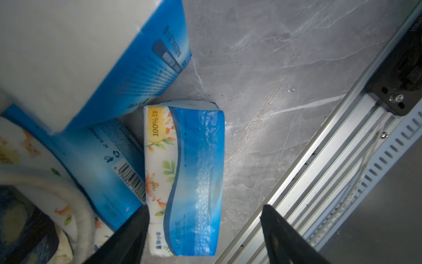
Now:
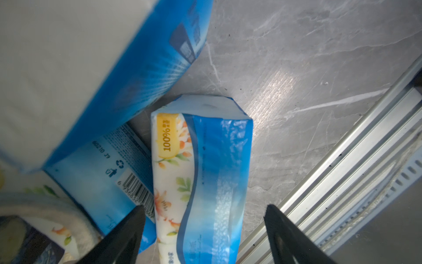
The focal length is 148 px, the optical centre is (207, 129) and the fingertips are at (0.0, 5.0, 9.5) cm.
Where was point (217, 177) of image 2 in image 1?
[197, 159]
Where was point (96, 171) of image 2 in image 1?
[96, 157]
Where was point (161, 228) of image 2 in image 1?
[150, 208]
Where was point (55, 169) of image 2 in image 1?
[63, 152]
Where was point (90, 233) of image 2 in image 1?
[88, 211]
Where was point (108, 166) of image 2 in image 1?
[106, 154]
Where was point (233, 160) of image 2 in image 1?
[209, 144]
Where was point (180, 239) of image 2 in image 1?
[166, 219]
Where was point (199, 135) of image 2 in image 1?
[180, 123]
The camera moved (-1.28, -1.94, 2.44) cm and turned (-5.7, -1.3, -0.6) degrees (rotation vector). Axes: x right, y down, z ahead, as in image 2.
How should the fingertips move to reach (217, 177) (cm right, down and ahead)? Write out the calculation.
Same point in image 1: (197, 159)
Lens distortion: small
Without the rotation = (197, 159) rotated by (5.7, 1.3, 0.6) degrees = (200, 144)
Parallax in y = 144 − 177 = -33 px
Pixels from centre = 144 − 129 = 15 px
Depth = (focal length × move down − pixels from centre × move ahead) / parallax = (148 × (-1.94) − 15 × 2.44) / (-33) = (-287.12 − 36.6) / (-33) = -323.72 / (-33) = 9.8 cm
Right of the camera ≈ 0.7 cm
Down from the camera ≈ 3.0 cm
Offset = (right, down, depth) − fingertips = (0.7, 3.0, 9.8) − (0.0, 5.0, 9.5) = (0.7, -2.0, 0.3) cm
Would the fingertips close on that exact spot? maybe
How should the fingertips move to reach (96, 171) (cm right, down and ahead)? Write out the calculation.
Same point in image 1: (96, 157)
Lens distortion: small
Without the rotation = (96, 157) rotated by (5.7, 1.3, 0.6) degrees = (102, 141)
Parallax in y = 141 − 171 = -30 px
Pixels from centre = 141 − 129 = 12 px
Depth = (focal length × move down − pixels from centre × move ahead) / parallax = (148 × (-1.94) − 12 × 2.44) / (-30) = (-287.12 − 29.28) / (-30) = -316.4 / (-30) = 10.5 cm
Right of the camera ≈ -7.9 cm
Down from the camera ≈ 2.8 cm
Offset = (right, down, depth) − fingertips = (-7.9, 2.8, 10.5) − (0.0, 5.0, 9.5) = (-7.9, -2.2, 1.0) cm
Would the fingertips close on that exact spot? no
